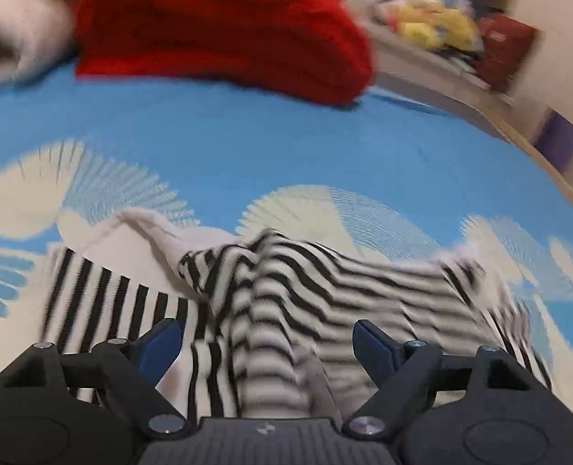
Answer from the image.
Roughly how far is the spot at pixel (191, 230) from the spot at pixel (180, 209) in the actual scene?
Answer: 4.0 cm
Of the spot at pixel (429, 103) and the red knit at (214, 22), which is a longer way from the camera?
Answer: the spot at pixel (429, 103)
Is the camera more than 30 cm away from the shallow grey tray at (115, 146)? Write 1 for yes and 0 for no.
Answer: shallow grey tray not visible
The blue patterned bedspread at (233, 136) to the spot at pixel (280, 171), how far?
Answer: 9.1 cm
